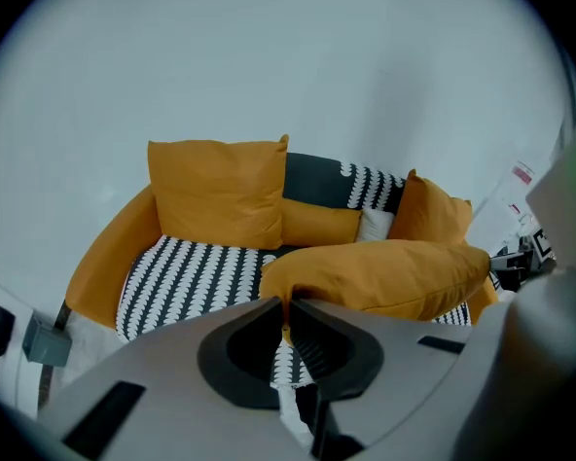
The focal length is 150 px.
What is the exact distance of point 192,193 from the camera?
0.398 meters

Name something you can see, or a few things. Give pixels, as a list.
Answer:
- plump cushion (381, 276)

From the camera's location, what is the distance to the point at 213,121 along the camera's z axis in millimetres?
424

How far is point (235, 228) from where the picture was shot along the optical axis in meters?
0.455

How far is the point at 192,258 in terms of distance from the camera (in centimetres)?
46.5

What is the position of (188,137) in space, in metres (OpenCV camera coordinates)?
(-0.399, -0.372, 0.455)

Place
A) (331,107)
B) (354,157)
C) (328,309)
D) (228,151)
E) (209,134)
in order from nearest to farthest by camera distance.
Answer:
1. (328,309)
2. (228,151)
3. (331,107)
4. (209,134)
5. (354,157)

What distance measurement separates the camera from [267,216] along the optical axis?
1.477 feet

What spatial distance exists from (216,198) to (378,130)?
0.640m

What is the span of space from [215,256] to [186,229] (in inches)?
5.86

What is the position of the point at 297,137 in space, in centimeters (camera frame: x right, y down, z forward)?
(3.7, -34.6, 49.0)

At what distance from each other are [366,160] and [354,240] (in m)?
0.345

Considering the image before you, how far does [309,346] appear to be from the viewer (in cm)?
8.1

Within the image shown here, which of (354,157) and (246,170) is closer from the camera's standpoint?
(246,170)

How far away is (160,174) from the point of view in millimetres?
378

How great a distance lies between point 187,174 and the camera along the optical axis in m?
0.375

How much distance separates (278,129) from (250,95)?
157mm

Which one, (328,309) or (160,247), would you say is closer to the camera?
(328,309)
